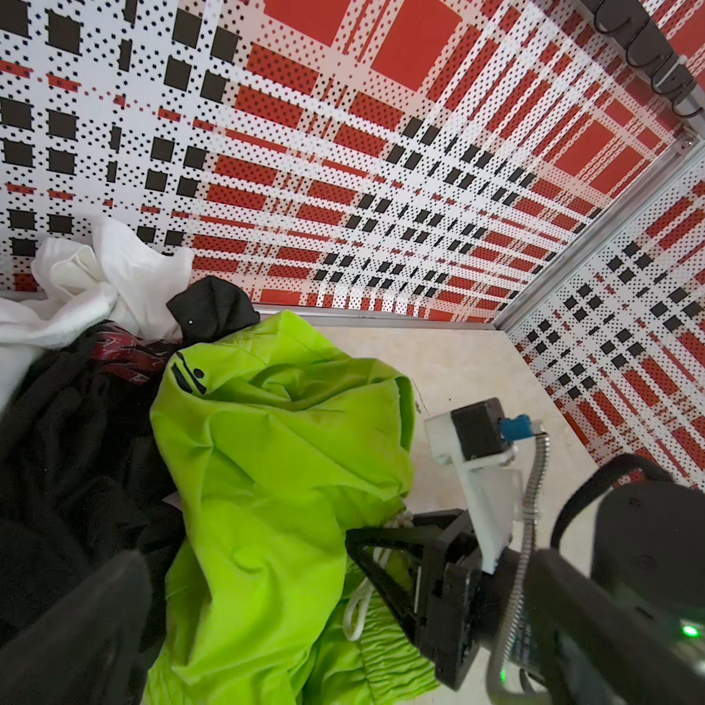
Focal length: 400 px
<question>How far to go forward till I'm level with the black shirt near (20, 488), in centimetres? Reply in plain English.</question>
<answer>10.6 cm or so.</answer>
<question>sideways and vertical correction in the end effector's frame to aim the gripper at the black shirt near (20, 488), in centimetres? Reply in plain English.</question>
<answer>It's 17.5 cm left and 7.7 cm down.</answer>
